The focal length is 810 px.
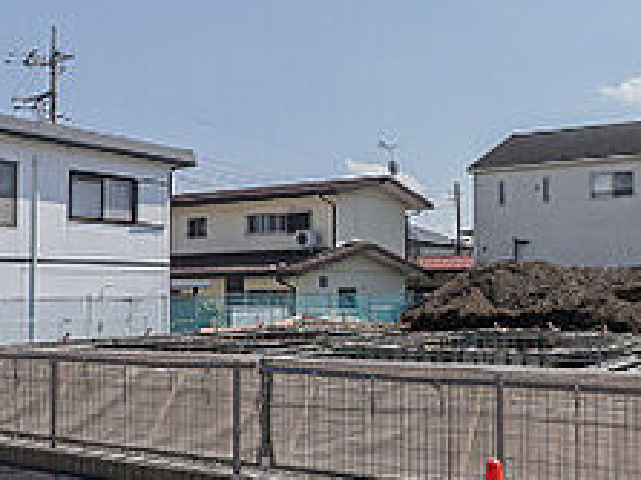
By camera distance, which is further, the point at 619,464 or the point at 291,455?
the point at 291,455

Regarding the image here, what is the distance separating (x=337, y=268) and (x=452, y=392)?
26.1 meters

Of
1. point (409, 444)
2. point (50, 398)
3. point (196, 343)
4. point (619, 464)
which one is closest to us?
point (619, 464)

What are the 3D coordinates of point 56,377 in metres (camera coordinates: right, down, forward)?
(-2.37, 1.31, 8.35)

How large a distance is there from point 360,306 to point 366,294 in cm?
617

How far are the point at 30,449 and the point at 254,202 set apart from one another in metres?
26.9

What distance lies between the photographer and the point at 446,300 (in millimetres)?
24745

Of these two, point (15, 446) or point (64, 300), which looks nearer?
point (15, 446)

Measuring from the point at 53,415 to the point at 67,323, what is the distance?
14.0 meters

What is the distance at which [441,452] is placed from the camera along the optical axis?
5501mm

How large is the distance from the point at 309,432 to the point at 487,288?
62.0 ft

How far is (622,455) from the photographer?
4682 millimetres

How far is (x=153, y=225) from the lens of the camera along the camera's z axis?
2616 centimetres

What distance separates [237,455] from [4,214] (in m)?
17.8

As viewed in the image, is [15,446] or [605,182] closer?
[15,446]

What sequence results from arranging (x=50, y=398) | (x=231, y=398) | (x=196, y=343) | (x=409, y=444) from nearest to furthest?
(x=409, y=444)
(x=231, y=398)
(x=50, y=398)
(x=196, y=343)

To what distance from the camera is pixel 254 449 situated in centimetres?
668

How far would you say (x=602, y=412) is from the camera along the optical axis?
477 cm

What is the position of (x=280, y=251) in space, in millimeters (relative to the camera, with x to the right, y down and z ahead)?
(-1371, 520, 34120)

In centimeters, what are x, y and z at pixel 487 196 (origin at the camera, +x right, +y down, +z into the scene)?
(729, -185, 3470)

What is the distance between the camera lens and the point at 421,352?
12801mm

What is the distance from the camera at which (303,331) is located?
18.3 meters

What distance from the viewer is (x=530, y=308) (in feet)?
75.4
